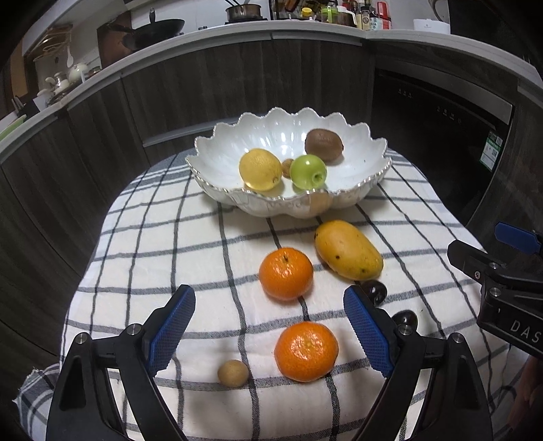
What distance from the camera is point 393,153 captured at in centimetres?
35.7

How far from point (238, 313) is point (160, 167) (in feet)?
1.166

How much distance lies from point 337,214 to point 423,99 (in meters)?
0.525

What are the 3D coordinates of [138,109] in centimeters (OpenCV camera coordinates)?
(-51.5, -48.0, 59.7)

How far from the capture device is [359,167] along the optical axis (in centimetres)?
28.6

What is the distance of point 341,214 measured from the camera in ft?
0.817

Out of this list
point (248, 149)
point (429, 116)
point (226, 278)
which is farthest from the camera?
point (429, 116)

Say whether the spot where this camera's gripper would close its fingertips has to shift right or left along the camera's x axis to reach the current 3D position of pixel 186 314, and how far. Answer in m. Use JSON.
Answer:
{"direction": "left", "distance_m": 0.041}

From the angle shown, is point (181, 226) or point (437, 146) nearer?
point (181, 226)

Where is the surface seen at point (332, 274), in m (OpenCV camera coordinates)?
(0.061, 0.042, 0.194)

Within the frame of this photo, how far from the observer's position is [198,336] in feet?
0.517

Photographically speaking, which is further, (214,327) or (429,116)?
(429,116)

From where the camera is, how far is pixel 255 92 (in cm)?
64.4

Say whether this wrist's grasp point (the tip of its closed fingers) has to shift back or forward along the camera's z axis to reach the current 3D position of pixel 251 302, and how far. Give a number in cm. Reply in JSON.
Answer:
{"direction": "forward", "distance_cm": 5.0}

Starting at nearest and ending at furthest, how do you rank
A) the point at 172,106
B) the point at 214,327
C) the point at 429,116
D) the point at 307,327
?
the point at 307,327 < the point at 214,327 < the point at 429,116 < the point at 172,106

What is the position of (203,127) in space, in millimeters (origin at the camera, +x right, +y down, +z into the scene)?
(-255, -403, 716)

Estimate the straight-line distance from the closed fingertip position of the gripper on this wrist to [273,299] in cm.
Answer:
5.7

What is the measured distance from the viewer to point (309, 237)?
22.9 cm

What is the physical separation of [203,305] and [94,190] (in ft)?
3.498

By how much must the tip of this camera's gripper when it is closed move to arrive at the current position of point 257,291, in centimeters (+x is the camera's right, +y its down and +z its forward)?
(-1.0, 2.2, 5.7)

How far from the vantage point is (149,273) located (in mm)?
206

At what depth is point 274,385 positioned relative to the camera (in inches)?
4.96

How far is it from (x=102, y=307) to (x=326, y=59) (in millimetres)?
913

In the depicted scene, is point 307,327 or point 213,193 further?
point 213,193

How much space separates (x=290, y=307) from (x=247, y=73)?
0.758 metres

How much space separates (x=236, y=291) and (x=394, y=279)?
0.158 m

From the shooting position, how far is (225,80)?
597mm
